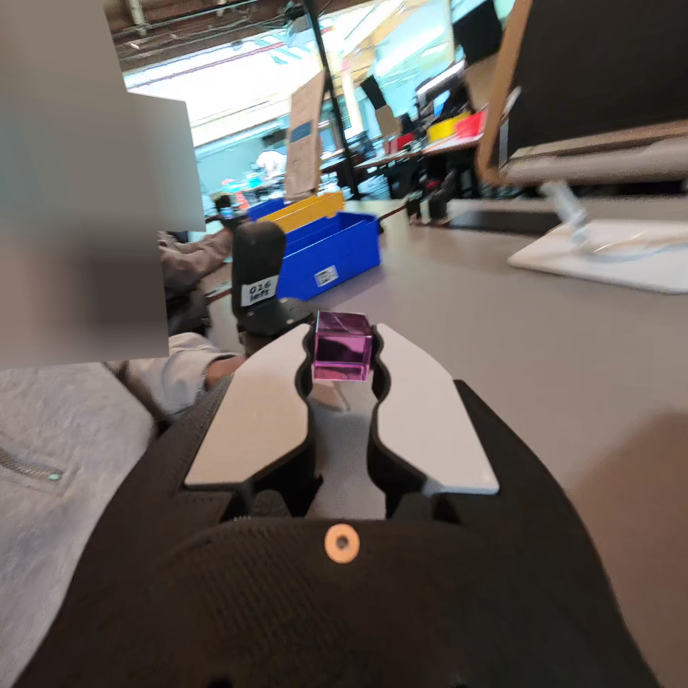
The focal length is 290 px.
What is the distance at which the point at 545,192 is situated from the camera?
410 mm

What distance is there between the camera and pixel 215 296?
82.5 cm

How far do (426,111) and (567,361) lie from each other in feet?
11.161

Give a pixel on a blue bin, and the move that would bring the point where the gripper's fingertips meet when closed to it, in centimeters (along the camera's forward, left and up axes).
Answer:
[327,249], offset (42.3, 3.2, 17.9)

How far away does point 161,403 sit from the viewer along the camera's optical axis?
0.350 m

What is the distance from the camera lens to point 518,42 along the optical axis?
36.7cm

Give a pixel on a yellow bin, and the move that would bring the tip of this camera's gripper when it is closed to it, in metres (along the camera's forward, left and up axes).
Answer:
(309, 210), offset (0.820, 0.117, 0.440)

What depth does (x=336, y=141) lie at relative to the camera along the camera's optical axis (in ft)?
12.588

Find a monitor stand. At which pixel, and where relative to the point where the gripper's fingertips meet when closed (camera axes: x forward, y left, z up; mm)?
(603,253), offset (245, -352, 116)

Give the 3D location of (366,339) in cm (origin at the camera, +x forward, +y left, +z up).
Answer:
(12.1, -0.9, 0.2)

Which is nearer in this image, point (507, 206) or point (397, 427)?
point (397, 427)

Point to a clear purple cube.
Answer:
(342, 346)

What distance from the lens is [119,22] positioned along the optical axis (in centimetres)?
414.5

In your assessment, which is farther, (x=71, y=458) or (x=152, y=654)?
(x=71, y=458)

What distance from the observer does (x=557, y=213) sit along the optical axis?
0.564 meters

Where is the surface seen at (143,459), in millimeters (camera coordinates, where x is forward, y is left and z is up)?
(68, 47, -27)

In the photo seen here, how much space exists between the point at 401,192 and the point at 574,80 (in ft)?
10.512

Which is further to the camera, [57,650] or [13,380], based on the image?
[13,380]

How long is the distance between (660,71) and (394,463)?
431 mm

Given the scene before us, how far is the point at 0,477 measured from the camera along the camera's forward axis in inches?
6.66

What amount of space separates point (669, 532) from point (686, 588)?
0.028 meters
